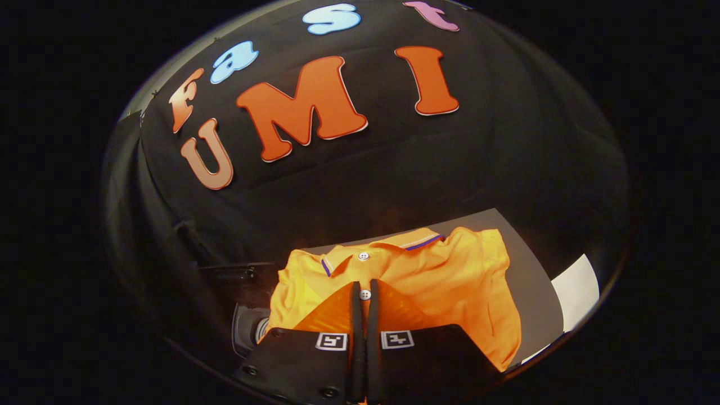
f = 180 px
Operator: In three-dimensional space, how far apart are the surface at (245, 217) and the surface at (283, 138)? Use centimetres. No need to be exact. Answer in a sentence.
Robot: distance from the surface at (245, 217) to the surface at (283, 138) is roughly 48cm
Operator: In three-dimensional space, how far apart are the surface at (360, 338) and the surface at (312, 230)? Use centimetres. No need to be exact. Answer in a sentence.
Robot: distance from the surface at (360, 338) to the surface at (312, 230) is roughly 74cm
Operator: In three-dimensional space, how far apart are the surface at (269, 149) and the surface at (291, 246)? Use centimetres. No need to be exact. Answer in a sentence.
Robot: distance from the surface at (269, 149) to the surface at (291, 246) is roughly 54cm
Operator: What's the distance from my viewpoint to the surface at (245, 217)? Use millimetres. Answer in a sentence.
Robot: From where the picture was taken, the surface at (245, 217) is about 724mm away.
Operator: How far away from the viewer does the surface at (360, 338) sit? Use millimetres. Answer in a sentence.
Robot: The distance between the lens and the surface at (360, 338) is 65mm.
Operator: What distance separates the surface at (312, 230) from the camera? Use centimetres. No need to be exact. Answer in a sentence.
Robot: Seen from the camera, the surface at (312, 230) lies at a depth of 76cm.
